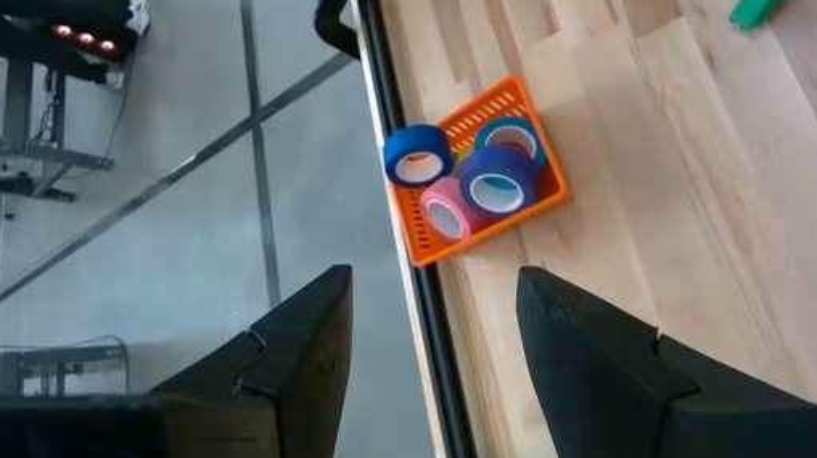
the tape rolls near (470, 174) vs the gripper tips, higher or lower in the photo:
higher
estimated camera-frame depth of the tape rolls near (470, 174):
411 millimeters
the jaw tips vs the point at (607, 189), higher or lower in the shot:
lower
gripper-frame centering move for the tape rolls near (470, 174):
44 millimeters to the right / 63 millimeters down
